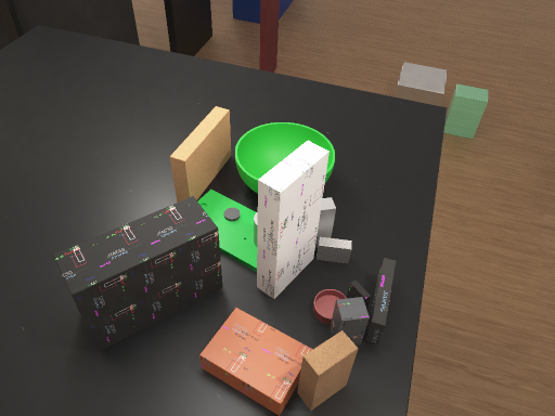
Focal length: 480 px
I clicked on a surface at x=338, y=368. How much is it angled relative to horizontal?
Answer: ~89 deg
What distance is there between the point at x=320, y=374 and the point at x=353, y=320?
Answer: ~12 cm
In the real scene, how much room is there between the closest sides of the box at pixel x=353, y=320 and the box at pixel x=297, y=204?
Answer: ~10 cm
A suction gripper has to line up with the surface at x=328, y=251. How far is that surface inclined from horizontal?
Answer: ~88 deg
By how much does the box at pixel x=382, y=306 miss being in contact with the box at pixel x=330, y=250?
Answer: ~5 cm
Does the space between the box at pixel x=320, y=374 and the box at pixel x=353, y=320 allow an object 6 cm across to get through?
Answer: no
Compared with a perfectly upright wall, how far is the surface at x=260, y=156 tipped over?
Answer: ~46 deg
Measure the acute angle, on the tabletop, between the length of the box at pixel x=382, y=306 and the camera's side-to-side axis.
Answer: ~73 deg
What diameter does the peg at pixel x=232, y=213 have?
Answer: ~3 cm
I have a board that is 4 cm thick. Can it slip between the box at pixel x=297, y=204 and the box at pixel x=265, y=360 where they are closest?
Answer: yes
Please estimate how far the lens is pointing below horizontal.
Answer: ~46 deg
